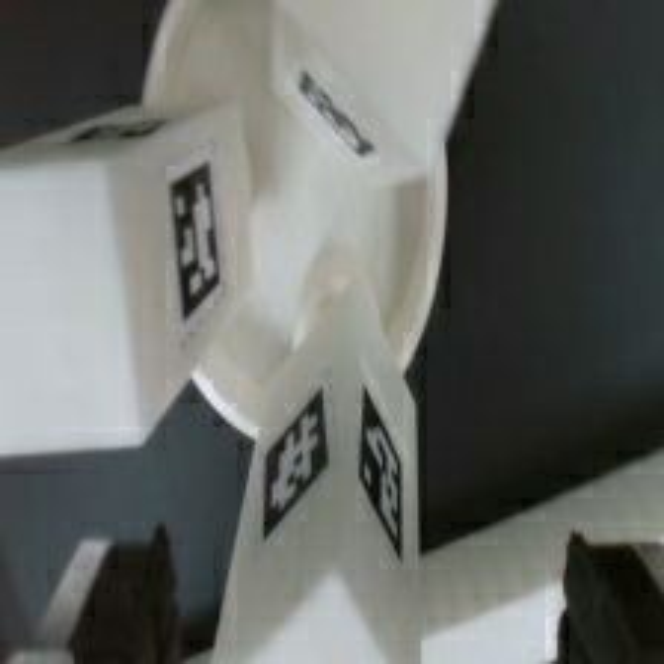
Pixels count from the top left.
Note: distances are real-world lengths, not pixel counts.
### How far apart, point to point, are point 108,256 and point 197,274? A rough figure will do.
Around 31 millimetres.

### For this image, determine the depth of point 309,87. A rough figure will do.
Around 115 millimetres.

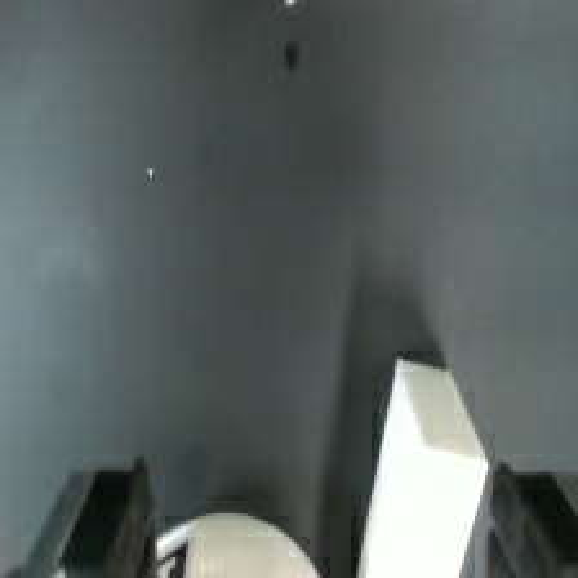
### How far apart, point to point, are point 81,385 and point 127,465? A rough figure will do.
Around 24 millimetres.

### For this image, determine the depth of point 522,347. A rough figure will do.
Around 153 millimetres.

